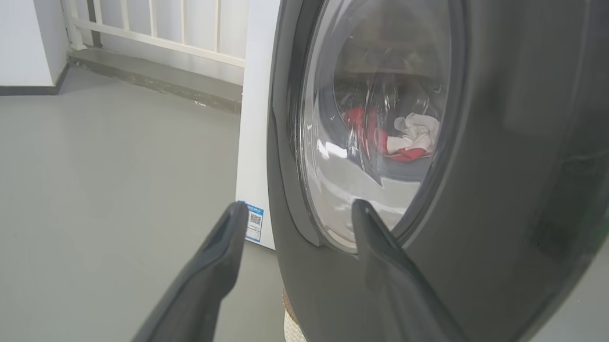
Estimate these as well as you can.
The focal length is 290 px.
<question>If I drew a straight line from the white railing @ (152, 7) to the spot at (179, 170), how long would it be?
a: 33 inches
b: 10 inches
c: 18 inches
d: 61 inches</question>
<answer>a</answer>
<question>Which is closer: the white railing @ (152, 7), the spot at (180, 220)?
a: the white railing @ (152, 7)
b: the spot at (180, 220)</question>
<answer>b</answer>
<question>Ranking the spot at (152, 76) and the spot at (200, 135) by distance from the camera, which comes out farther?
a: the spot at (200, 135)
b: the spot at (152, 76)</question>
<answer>b</answer>
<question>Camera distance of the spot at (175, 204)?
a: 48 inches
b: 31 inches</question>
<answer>b</answer>
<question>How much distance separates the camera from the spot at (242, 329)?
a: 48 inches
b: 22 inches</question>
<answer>b</answer>
